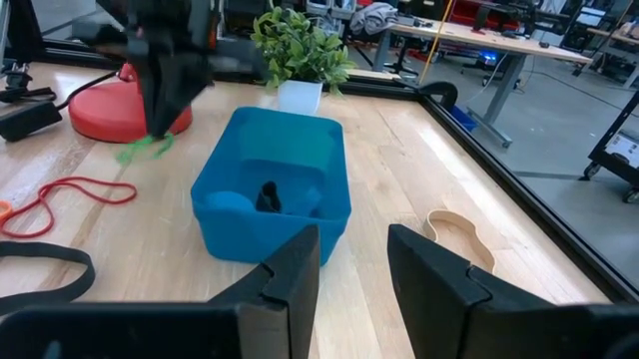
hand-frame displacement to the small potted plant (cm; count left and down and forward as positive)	3.4, -6.5, 38.6
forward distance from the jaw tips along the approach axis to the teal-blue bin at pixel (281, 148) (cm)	30.1
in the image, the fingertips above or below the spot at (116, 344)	above
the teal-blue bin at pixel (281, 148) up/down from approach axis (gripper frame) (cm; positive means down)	4.7
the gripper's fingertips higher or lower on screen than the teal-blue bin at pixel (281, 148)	lower
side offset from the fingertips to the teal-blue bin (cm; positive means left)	6.2
